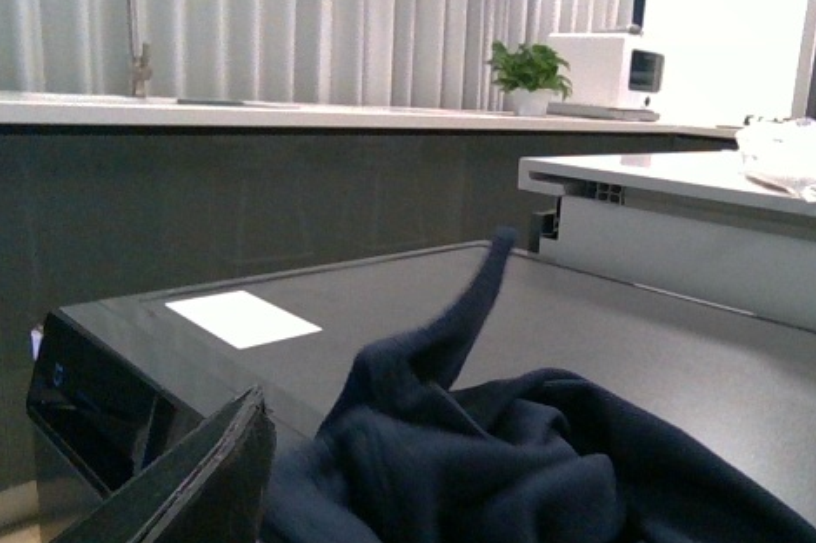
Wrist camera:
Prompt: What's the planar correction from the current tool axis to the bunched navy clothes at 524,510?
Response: 0.3cm to the right; 10.6cm down

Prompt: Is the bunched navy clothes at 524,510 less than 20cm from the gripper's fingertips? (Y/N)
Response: Y

